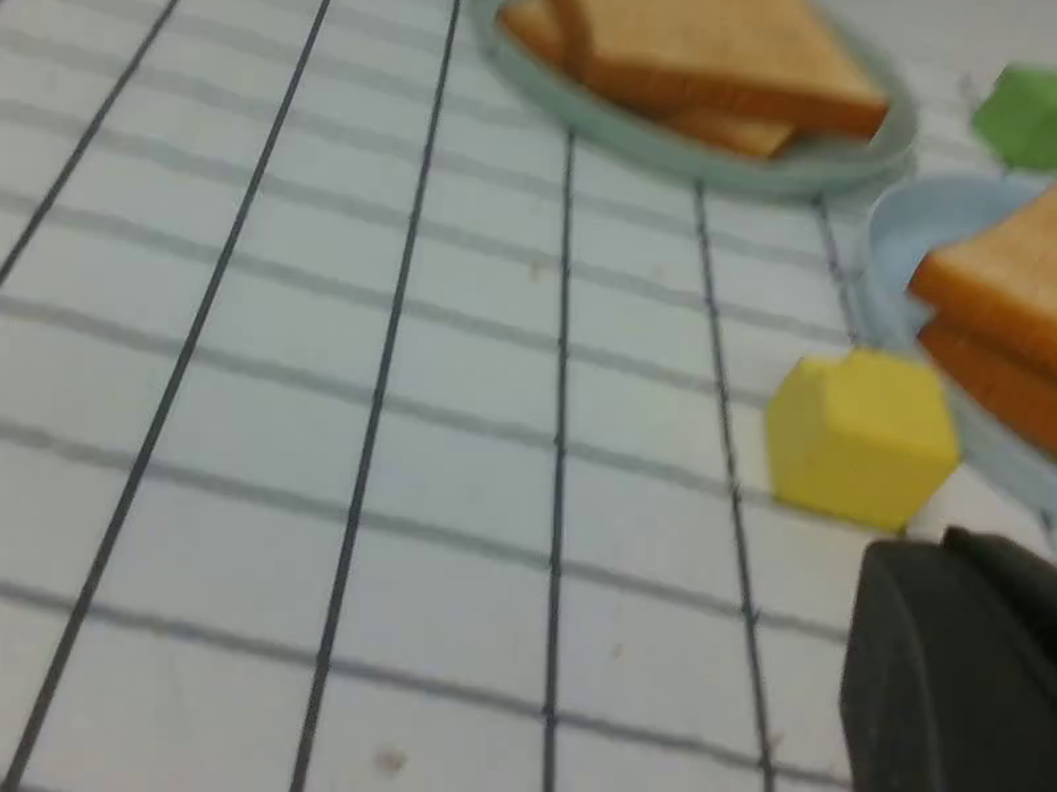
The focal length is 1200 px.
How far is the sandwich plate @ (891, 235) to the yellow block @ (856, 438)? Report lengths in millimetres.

Roughly 154 millimetres.

